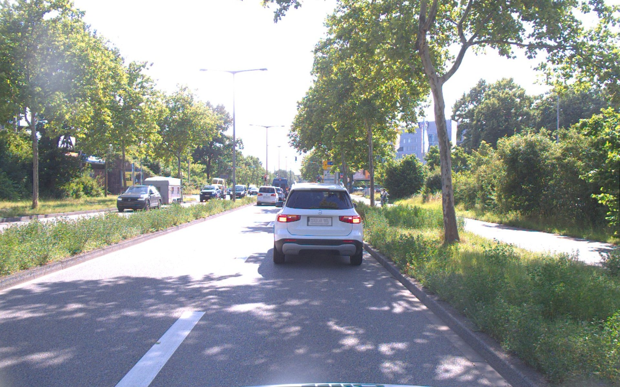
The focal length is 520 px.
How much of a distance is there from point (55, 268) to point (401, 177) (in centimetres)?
5225

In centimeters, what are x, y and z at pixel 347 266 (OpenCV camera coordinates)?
(65, 145, 1043)

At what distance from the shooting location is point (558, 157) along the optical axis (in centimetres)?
2019

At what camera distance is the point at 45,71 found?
27710 mm

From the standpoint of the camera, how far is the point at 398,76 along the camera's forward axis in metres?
17.1

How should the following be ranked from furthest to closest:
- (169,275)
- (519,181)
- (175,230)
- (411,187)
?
(411,187)
(519,181)
(175,230)
(169,275)

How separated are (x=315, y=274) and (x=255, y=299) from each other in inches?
88.6

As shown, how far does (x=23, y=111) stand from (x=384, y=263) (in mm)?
23526

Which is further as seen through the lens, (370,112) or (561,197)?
(370,112)

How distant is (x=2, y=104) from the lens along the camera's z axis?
75.9 ft

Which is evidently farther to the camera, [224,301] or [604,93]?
[604,93]

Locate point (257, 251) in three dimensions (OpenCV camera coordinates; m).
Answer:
(-1.40, 1.43, 12.75)

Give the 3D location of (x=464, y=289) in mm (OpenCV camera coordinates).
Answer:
(1836, 1155, 6392)

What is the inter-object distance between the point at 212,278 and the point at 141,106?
33.4 metres

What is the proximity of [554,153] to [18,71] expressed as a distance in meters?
24.1

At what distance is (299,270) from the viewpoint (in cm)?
986

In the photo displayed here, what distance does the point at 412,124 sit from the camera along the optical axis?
29.6 metres

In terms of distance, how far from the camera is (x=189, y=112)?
56438 mm

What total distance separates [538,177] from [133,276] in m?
20.4

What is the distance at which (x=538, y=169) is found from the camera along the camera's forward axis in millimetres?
23984

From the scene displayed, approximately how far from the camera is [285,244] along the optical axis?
391 inches

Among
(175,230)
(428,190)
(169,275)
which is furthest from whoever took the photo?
(428,190)
